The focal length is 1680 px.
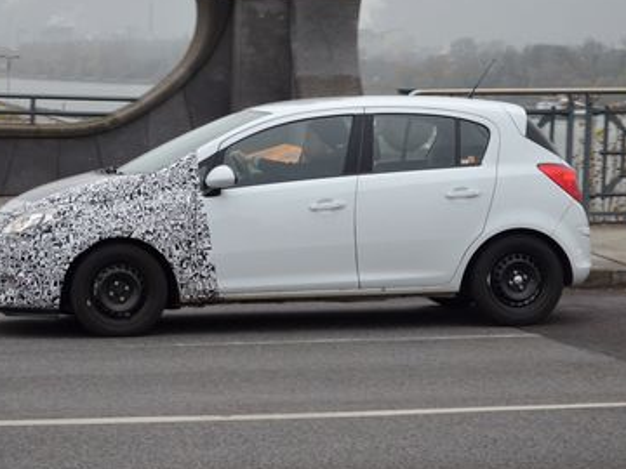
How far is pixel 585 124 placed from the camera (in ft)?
58.8

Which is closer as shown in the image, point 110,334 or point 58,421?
point 58,421

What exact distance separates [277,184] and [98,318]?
1576 mm

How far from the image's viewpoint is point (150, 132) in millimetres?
21206

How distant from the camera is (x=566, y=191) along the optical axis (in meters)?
12.4

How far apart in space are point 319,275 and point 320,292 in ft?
0.44

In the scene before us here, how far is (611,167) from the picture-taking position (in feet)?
59.3

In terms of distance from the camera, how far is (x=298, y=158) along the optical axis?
39.5 feet

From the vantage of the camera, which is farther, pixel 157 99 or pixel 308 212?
pixel 157 99

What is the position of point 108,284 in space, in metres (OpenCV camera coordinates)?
(-1.41, 0.34, 11.61)

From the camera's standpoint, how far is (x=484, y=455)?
781 centimetres

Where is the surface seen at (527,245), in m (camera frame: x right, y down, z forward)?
(1.57, 0.08, 12.31)

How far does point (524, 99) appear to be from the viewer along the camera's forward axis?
18.2 meters

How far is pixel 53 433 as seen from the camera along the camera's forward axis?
823cm

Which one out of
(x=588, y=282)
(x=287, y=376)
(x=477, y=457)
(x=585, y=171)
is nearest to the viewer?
(x=477, y=457)

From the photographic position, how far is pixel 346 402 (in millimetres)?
9191

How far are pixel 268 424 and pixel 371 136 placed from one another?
4.11m

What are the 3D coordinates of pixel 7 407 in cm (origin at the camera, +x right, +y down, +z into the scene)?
(-163, 92, 895)

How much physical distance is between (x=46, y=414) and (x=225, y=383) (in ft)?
4.57

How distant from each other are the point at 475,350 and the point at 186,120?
10625 millimetres

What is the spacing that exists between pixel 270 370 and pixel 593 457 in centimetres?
299

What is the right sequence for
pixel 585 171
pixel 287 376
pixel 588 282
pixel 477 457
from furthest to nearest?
pixel 585 171 > pixel 588 282 > pixel 287 376 > pixel 477 457

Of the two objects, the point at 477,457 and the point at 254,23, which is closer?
the point at 477,457
